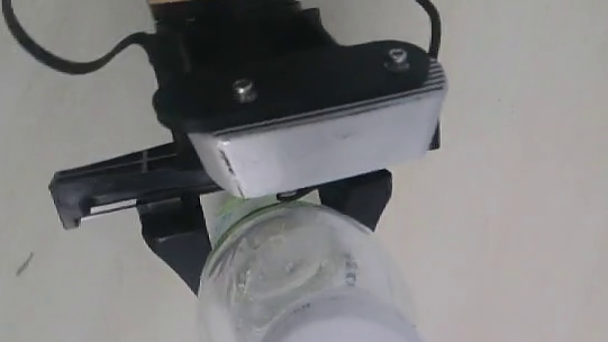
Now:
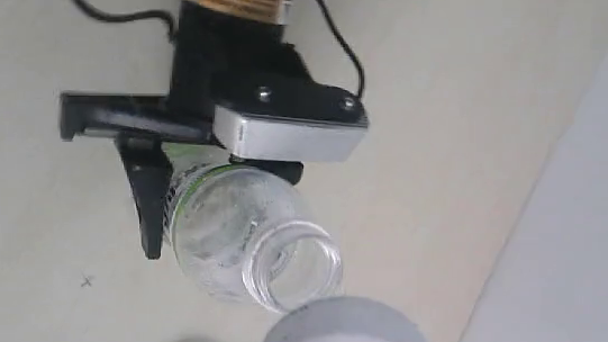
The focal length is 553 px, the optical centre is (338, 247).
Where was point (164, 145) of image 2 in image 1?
[203, 199]
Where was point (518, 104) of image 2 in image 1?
out of view
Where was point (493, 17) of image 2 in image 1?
out of view
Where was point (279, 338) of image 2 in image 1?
moved
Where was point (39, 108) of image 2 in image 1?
hidden
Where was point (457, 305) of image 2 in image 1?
out of view
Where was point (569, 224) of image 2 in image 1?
out of view
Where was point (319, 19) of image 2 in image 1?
out of view
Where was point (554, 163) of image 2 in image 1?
out of view
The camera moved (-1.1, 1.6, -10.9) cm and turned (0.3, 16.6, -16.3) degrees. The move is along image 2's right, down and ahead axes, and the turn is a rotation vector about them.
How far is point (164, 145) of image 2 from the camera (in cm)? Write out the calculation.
Match in image 1: (203, 199)
Lens distortion: small
Without the rotation = (203, 199) rotated by (-0.3, -16.6, 16.3) degrees = (39, 132)
Shift in x = 39 − 164 = -125 px
Pixels from centre = 39 − 338 = -299 px
Depth = (focal length × move right − pixels from centre × move ahead) / shift = (553 × (-1.1) − (-299) × (-10.9)) / (-125) = (-608.3 − 3259.1) / (-125) = -3867.4 / (-125) = 30.9 cm
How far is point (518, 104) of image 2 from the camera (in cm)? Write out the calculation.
Match in image 1: out of view, so can't triangulate
Depth by eye ≈ 63.1 cm
